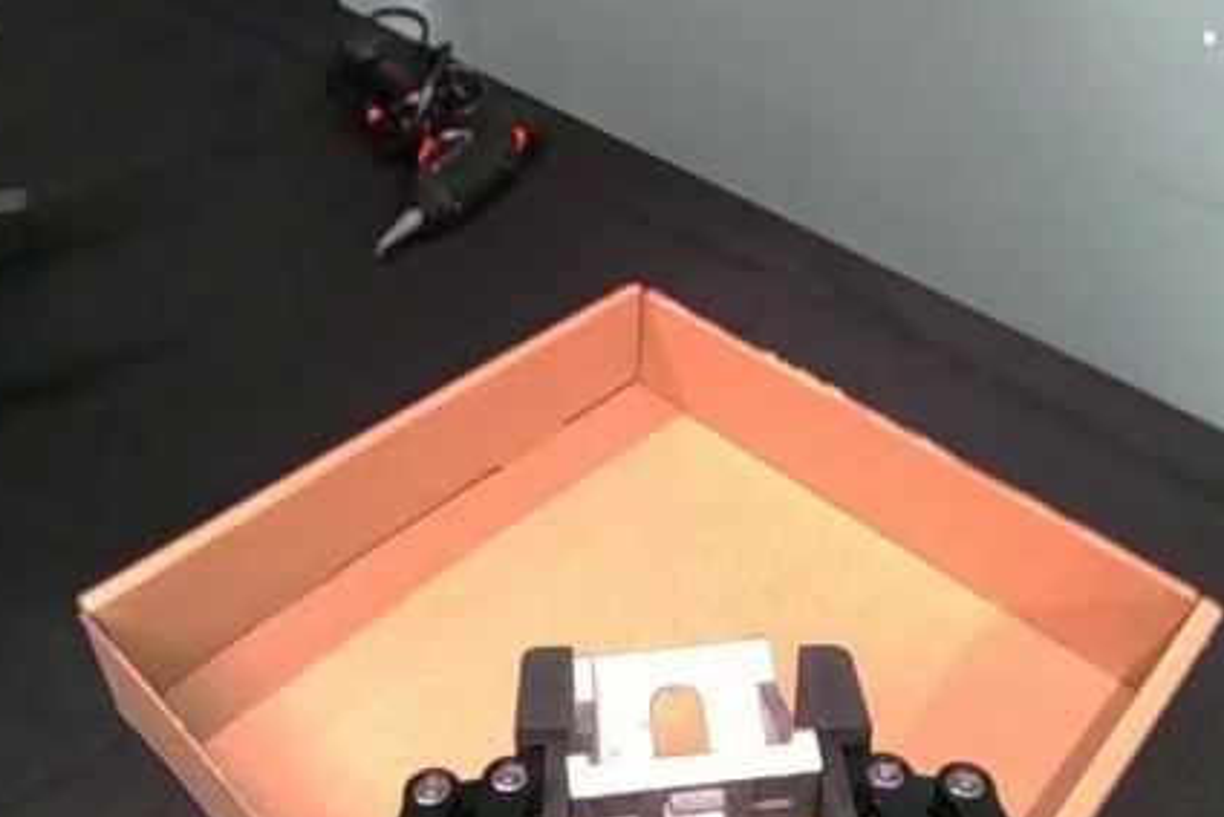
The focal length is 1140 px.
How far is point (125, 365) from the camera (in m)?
0.410
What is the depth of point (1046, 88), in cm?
69.1
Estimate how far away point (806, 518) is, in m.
0.357
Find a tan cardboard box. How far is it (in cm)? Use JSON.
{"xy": [633, 483], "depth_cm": 36.8}
